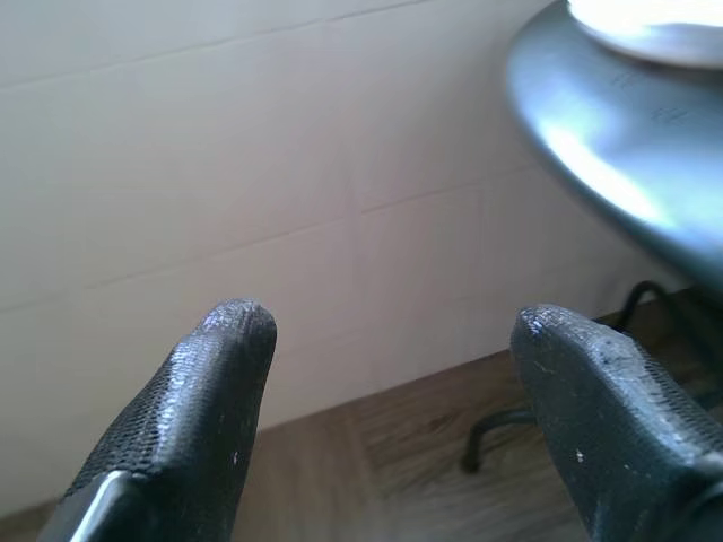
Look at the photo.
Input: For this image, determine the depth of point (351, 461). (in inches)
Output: Approximately 34 inches.
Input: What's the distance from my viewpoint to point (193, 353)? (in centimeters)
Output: Approximately 7 centimeters.
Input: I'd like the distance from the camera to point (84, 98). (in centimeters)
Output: Approximately 43 centimeters.
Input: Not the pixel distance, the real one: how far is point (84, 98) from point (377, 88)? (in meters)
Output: Approximately 0.30 meters.
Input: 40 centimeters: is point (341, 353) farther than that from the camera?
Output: Yep.
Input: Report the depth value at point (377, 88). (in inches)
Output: Approximately 20 inches.
